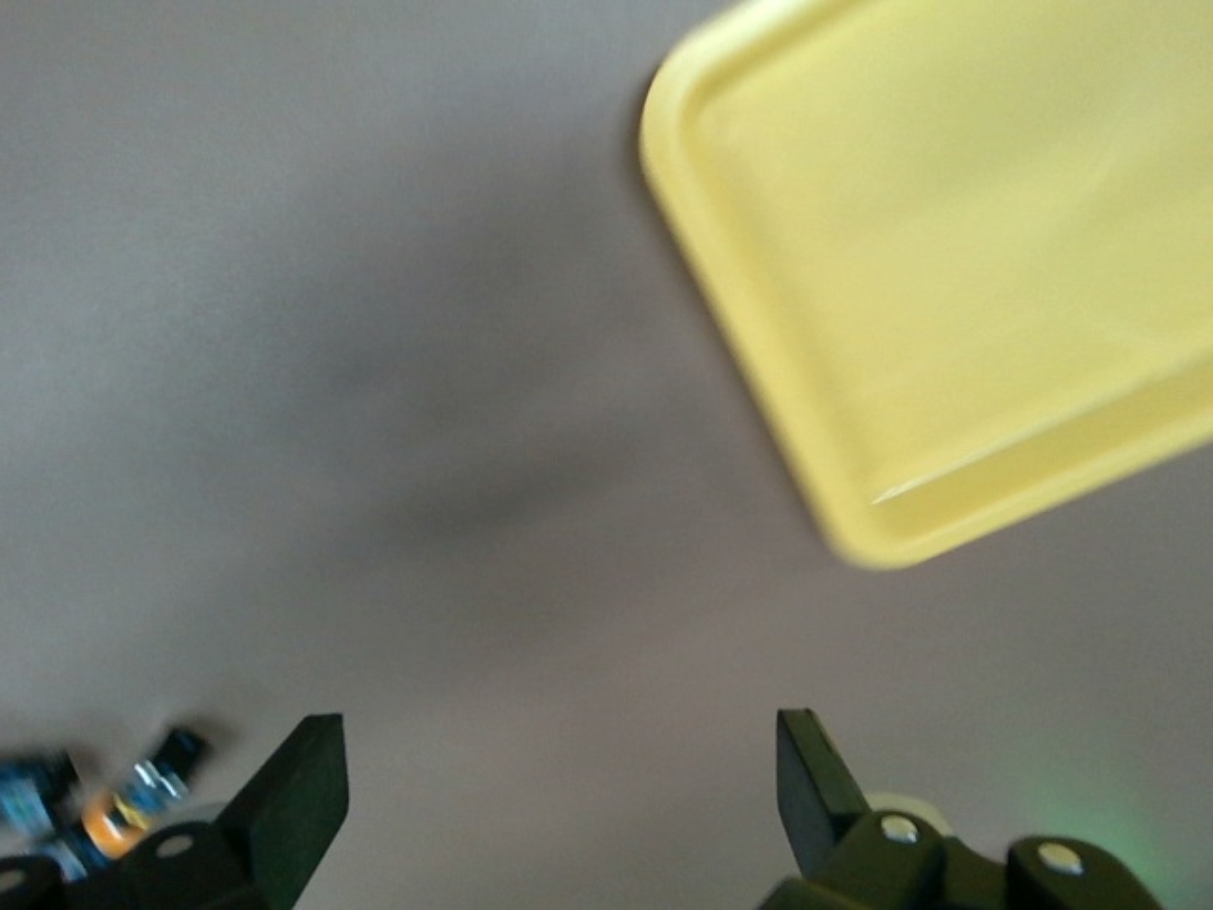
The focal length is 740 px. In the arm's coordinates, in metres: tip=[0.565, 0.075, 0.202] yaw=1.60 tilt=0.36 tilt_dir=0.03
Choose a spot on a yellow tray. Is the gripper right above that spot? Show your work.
Yellow tray: at (948, 247)
Going straight down, the gripper lands at: (581, 382)
Gap right in the image ≈ 0.164 m
Gap up in the image ≈ 0.061 m
Image right, in the arm's axes = (cos(yaw), sin(yaw)) = (cos(1.60), sin(1.60)) = (-0.029, 1.000)
Image up, in the arm's axes = (-sin(yaw), cos(yaw)) = (-1.000, -0.029)
Move = gap right × image right + gap up × image up = 0.164 × (-0.029, 1.000) + 0.061 × (-1.000, -0.029) = (-0.066, 0.162) m
Goal = tip + move = (0.565, 0.075) + (-0.066, 0.162) = (0.499, 0.237) m
Length of the move = √((-0.066)² + 0.162²) = 0.175 m
Lined up (within 0.02 m)? 0.175 ≥ 0.02, so no
